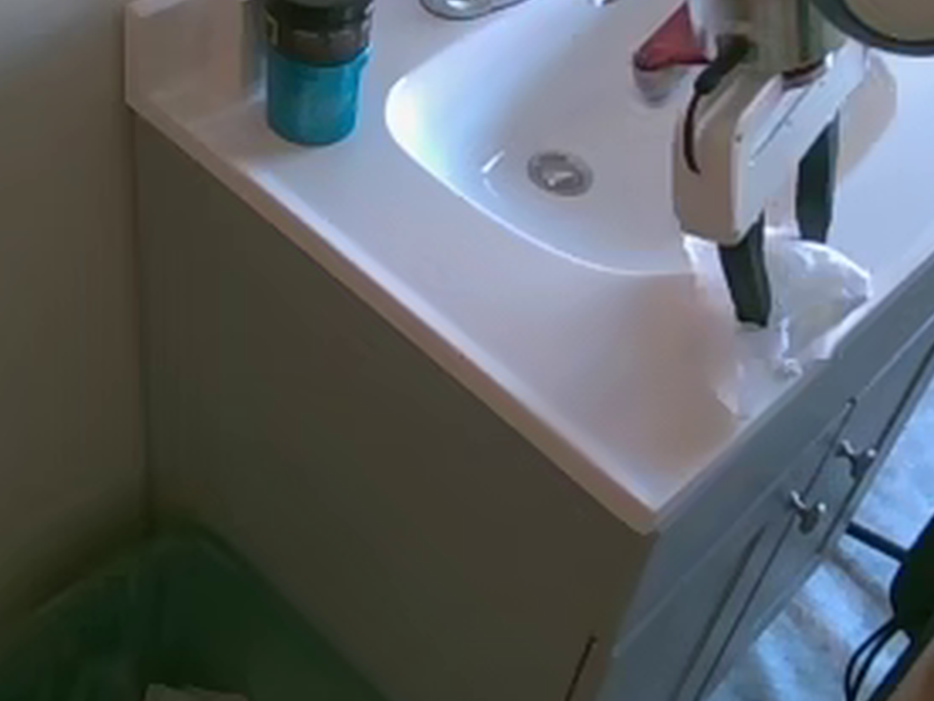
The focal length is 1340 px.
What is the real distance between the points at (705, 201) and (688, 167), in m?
0.02
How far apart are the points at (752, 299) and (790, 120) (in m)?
0.11
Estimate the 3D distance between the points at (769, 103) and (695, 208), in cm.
6.9
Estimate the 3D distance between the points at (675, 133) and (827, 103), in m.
0.13
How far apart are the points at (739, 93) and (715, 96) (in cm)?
1.7
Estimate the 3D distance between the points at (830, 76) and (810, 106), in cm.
2.9
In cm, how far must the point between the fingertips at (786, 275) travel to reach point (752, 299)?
5.5
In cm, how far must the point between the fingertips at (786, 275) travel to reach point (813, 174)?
6.5
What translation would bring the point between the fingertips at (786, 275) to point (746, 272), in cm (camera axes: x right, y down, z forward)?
-3.8, -0.6, -6.0
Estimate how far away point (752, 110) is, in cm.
69.5
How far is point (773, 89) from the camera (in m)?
0.71
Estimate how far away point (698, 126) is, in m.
0.68
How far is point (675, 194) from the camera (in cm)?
70.9
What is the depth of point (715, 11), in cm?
69.9
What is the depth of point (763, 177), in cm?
72.4
